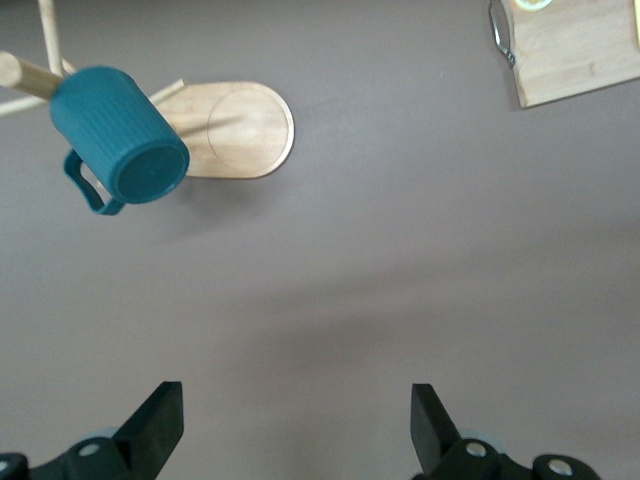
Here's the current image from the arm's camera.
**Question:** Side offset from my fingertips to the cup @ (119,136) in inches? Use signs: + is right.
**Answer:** -6.0

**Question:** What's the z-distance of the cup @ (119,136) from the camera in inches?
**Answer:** 12.2

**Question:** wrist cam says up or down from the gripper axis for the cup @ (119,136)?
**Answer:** up

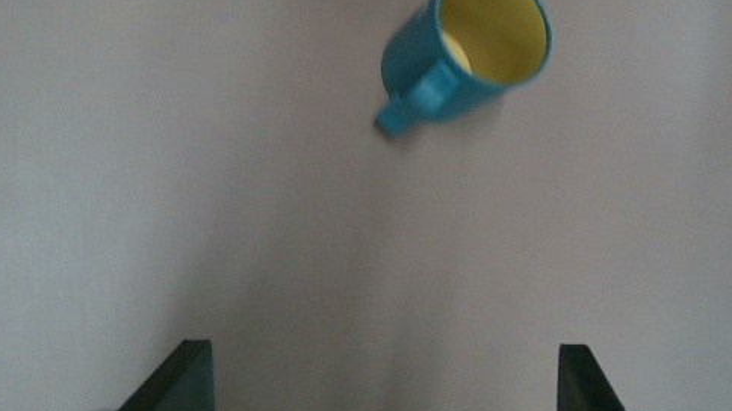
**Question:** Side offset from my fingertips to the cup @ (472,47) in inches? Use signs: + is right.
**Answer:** +1.7

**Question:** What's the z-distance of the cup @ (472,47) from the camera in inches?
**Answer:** 16.3

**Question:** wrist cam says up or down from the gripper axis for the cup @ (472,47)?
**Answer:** up

